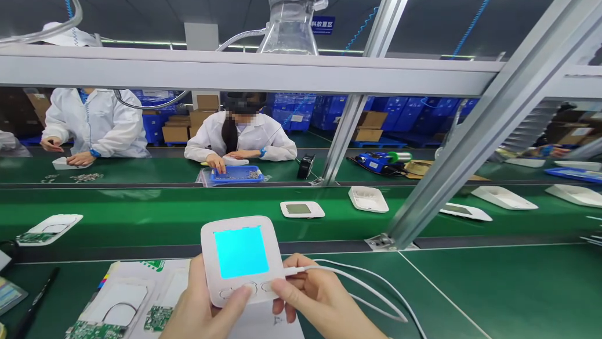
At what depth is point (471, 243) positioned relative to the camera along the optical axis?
66.1cm

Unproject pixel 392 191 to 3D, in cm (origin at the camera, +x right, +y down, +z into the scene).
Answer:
(45.8, 15.1, 120.6)

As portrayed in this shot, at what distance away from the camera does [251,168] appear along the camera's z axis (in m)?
0.851

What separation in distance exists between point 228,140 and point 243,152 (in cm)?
11.5

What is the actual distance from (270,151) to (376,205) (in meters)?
0.541

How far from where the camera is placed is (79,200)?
0.929 meters

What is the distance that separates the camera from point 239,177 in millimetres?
761

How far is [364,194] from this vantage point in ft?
2.684

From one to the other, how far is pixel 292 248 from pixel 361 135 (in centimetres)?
422.5

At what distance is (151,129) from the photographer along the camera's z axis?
2.646 m

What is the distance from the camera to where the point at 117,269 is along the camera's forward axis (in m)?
0.296

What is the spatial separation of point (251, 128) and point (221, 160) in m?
0.326

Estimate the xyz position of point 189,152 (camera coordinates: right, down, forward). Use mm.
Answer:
(-546, -112, 805)

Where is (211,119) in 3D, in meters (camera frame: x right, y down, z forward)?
(-0.449, -0.345, 0.858)

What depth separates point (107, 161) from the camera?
30.36 inches

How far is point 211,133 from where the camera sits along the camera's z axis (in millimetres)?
888
